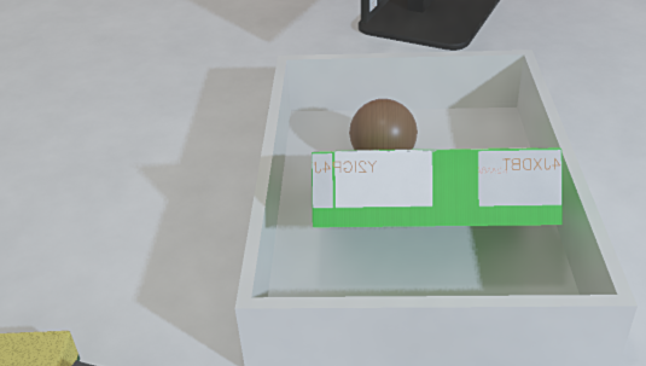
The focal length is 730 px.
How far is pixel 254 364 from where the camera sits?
0.598 meters

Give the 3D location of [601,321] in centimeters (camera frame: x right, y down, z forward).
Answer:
(21.1, 10.5, 55.4)

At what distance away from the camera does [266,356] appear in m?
0.592

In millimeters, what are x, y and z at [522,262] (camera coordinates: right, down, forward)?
(186, 74, 683)

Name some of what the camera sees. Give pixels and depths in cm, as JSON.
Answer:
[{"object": "box", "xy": [437, 187], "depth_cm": 59.5}]

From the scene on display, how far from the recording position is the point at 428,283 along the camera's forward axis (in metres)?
0.668

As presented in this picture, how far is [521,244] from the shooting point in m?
0.702

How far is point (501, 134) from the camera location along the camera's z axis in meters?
0.848

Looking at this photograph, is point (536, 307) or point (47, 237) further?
point (47, 237)

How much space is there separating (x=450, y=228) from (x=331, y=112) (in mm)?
248

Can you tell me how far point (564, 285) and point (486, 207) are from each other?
0.129 meters

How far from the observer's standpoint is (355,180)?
0.598 meters

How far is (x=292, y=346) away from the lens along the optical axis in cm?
58.2

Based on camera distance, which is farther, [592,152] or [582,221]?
[592,152]

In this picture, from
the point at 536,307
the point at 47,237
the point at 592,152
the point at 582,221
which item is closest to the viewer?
the point at 536,307

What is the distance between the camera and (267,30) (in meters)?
1.091

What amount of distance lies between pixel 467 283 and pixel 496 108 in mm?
302

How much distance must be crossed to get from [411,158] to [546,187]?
4.39 inches
